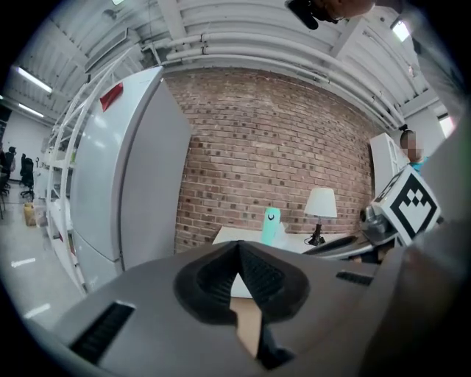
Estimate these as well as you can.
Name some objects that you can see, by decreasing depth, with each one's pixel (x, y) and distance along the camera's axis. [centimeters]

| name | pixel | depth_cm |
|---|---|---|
| white table lamp | [321, 203] | 54.7 |
| turquoise bottle | [272, 215] | 39.4 |

